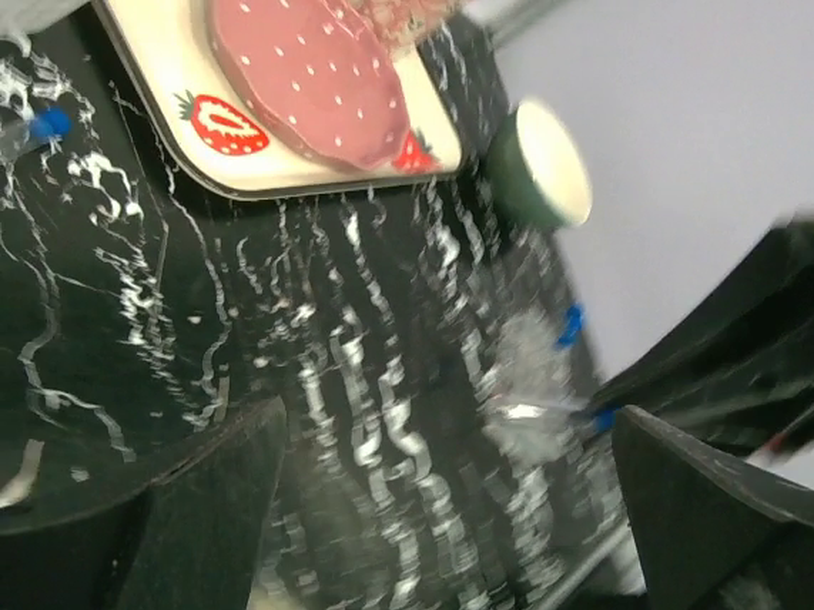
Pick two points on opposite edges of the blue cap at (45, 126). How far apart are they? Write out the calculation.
True span ≈ 2.1 cm
Edges: (31, 134), (68, 116)
Span in the image = √((68 - 31)² + (134 - 116)²) = 41 px
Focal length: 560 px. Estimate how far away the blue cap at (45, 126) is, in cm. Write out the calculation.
Depth = focal length × true span / span in the image = 560 × 2.1 / 41 = 28.7 cm
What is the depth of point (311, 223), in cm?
43.4
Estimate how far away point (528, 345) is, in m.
0.619
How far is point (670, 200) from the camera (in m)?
0.751
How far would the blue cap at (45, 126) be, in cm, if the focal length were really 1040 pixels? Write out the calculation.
Depth = focal length × true span / span in the image = 1040 × 2.1 / 41 = 53.3 cm
